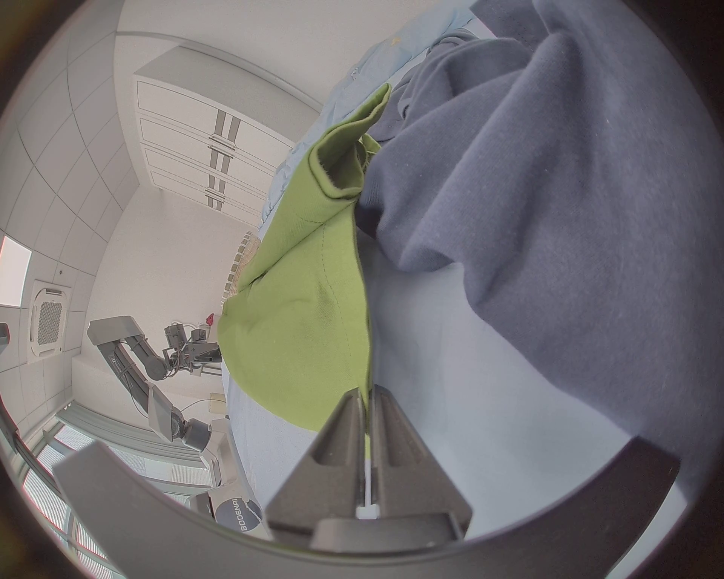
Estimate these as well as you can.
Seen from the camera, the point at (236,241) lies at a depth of 2.299 m.
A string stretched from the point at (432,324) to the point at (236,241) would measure 2.855 m.
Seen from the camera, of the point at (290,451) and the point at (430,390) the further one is the point at (290,451).
